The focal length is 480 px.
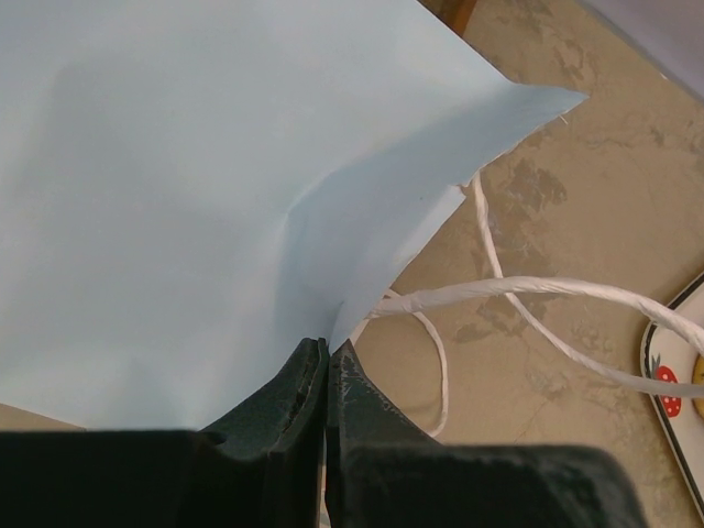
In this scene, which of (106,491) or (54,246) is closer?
(106,491)

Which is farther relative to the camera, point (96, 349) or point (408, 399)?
point (408, 399)

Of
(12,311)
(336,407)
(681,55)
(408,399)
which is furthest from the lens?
(681,55)

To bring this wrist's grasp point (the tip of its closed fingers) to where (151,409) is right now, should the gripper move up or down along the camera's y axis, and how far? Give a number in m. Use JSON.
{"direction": "down", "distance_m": 0.049}

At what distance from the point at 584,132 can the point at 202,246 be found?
0.358m

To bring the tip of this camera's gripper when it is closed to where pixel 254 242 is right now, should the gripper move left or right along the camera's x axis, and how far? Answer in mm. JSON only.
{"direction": "left", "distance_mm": 43}

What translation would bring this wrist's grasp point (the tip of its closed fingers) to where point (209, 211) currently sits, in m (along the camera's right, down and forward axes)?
(-0.066, -0.052, 0.094)

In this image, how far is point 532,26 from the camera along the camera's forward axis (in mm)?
412

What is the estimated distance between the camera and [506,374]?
1.201 feet

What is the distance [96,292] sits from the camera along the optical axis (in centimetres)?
23.8

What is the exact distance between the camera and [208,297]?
245 millimetres

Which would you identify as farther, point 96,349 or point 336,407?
point 96,349

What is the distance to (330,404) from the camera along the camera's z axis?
0.092m

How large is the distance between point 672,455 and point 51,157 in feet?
1.781

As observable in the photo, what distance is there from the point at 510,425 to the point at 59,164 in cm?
34.5

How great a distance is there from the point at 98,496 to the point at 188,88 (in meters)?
0.240

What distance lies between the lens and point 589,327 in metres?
0.407

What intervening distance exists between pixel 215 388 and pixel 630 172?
0.422 metres

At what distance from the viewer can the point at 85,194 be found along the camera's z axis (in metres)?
0.234

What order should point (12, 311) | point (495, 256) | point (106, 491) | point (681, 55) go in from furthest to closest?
point (681, 55) > point (495, 256) > point (12, 311) > point (106, 491)

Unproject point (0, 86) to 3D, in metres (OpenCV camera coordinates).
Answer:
(-0.168, -0.085, 0.225)

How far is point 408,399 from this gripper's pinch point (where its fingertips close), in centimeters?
19.9

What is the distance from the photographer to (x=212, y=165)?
240 millimetres

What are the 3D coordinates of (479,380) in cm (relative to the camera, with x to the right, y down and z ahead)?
(9.6, 8.7, 35.5)

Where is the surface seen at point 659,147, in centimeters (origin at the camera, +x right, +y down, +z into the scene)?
(30.7, -11.6, 46.9)

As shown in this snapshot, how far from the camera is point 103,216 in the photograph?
23.6 centimetres

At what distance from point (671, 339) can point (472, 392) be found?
234 mm
